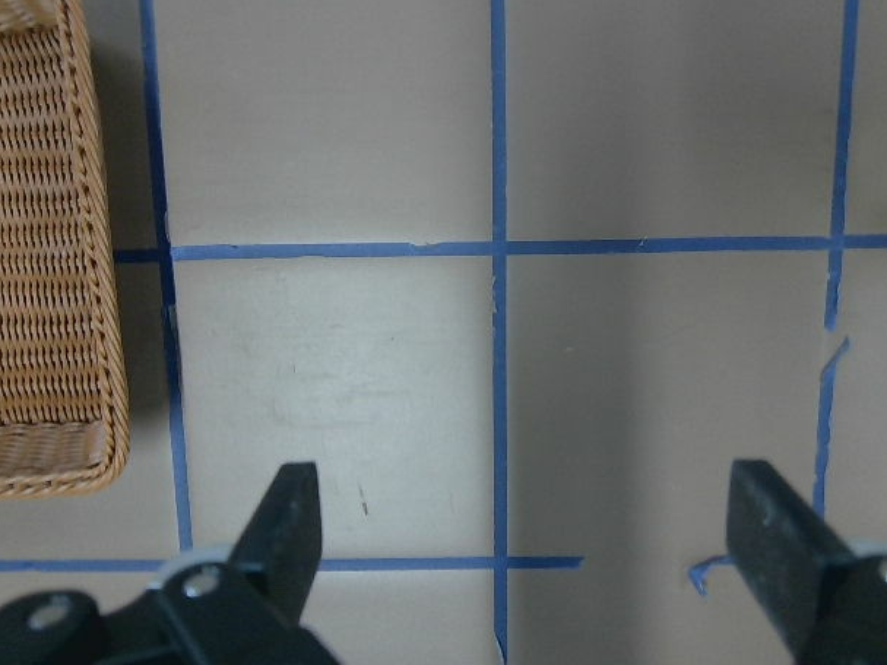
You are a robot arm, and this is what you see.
Tell me how much farther the gripper must advance to line up with the basket weave near (60,388).
11.9 in
how much do we shift the wrist sideways to center the fingers on the basket weave near (60,388)
12.1 in to the left
